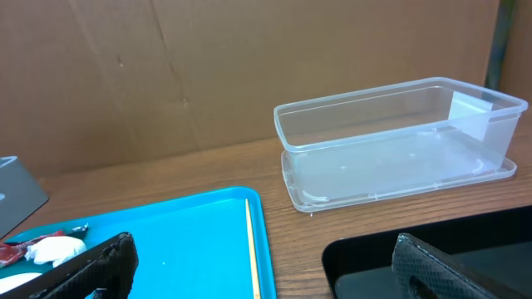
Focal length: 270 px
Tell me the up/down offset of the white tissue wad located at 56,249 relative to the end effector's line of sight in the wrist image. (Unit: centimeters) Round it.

down by 19 centimetres

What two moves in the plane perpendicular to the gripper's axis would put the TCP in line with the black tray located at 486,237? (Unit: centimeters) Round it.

right by 23 centimetres, down by 13 centimetres

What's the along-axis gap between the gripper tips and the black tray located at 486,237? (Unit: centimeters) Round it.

about 14 centimetres

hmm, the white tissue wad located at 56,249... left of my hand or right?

left

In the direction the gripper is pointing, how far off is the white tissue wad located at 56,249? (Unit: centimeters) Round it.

about 19 centimetres

